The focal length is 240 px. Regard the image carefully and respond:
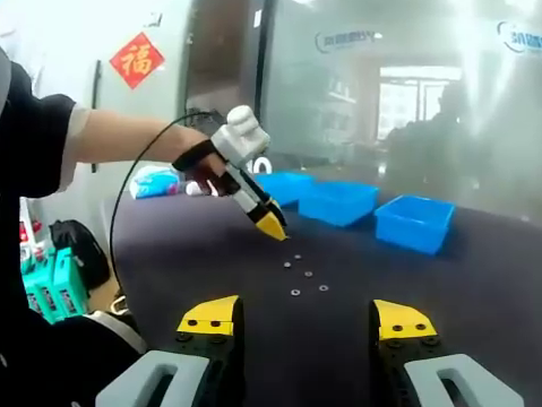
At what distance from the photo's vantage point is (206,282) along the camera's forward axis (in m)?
0.268

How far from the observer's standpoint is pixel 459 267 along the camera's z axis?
255mm

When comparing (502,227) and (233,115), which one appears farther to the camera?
(502,227)

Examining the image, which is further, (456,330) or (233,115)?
(233,115)

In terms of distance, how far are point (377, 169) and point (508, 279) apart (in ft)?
1.797

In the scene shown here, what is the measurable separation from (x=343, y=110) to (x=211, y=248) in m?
0.632

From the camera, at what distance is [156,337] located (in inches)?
6.95

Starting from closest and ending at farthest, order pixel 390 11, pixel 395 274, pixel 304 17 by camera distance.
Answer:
pixel 395 274 < pixel 390 11 < pixel 304 17

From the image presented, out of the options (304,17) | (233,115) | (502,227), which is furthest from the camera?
(304,17)

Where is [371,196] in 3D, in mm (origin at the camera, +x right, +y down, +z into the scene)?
(212, -14, 476)

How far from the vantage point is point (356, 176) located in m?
0.754

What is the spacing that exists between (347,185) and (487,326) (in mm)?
453

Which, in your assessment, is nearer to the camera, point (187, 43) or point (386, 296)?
point (386, 296)

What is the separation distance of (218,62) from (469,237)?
153.8cm

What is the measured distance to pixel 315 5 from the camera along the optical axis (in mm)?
698

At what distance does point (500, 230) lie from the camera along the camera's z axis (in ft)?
1.134

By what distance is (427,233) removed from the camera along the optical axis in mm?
298

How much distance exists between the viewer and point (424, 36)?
1.525 feet

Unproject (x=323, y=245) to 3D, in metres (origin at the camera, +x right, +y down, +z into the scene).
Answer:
(0.079, 0.066, 0.359)

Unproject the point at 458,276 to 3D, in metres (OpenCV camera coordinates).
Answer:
(0.242, 0.103, 0.235)

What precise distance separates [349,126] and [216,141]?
550 millimetres

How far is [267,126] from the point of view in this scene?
1.017m

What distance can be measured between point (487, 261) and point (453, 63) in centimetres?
54.4
